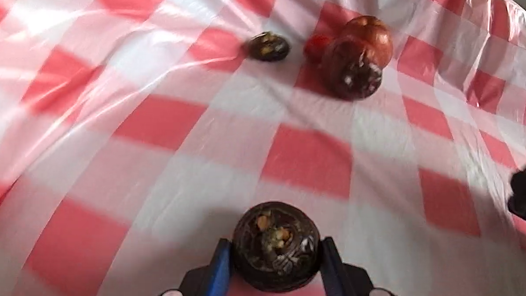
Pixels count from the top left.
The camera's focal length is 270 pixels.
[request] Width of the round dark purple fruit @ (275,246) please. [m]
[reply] 0.036 m.
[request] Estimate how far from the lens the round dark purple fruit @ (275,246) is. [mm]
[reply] 105 mm.
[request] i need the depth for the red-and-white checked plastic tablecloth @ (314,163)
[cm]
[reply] 18.1 cm.
